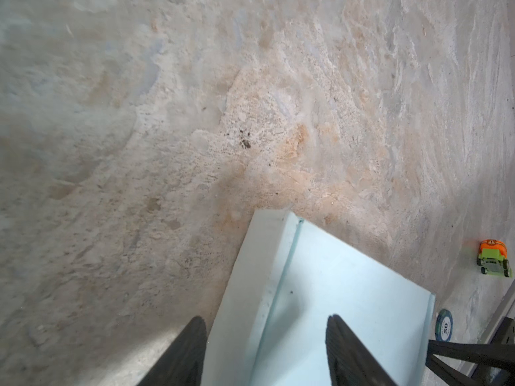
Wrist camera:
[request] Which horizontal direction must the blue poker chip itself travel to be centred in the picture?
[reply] Left
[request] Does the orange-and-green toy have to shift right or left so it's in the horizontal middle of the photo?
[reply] Left
